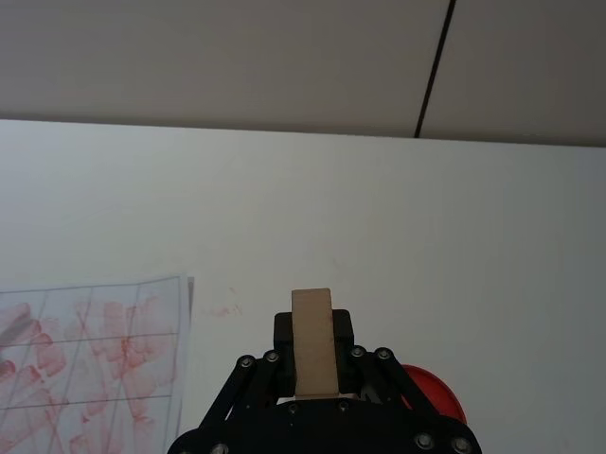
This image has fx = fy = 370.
range to the stamp at (312, 341):
15.3 cm
3D distance between the stamp at (312, 341) and the tabletop at (426, 218):
16.6 cm
the spot at (597, 231) observed depth:
27.2 cm
